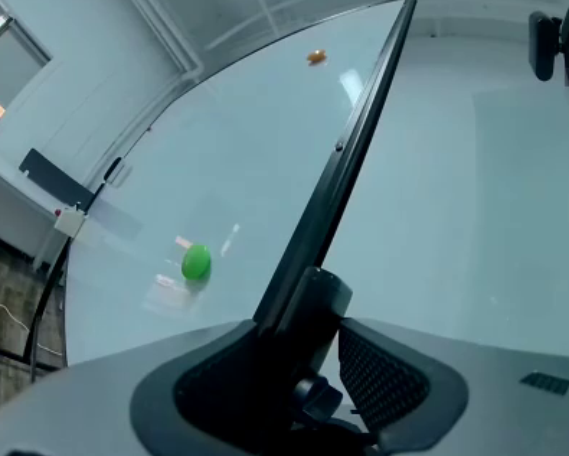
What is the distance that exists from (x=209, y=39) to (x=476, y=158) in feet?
9.698

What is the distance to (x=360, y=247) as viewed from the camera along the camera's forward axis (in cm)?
77.7

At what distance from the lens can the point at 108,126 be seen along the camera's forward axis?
1897 mm

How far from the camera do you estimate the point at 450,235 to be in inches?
24.90

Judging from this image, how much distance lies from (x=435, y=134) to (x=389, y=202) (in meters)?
0.440

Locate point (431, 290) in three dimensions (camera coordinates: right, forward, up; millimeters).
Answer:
(462, 595, -203)

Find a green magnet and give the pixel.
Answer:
(198,264)

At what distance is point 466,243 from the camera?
23.42 inches

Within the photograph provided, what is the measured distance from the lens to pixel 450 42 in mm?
1176

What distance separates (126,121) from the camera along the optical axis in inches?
79.77

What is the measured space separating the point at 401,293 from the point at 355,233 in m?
0.283

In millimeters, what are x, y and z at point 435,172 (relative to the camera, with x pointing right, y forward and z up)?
(615, 756, 222)

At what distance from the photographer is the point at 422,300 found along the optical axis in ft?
1.952

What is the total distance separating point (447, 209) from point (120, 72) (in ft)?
10.514

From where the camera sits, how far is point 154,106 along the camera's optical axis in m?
2.205

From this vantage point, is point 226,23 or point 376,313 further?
point 226,23

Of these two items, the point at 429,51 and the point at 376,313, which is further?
the point at 429,51

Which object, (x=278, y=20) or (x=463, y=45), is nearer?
(x=463, y=45)
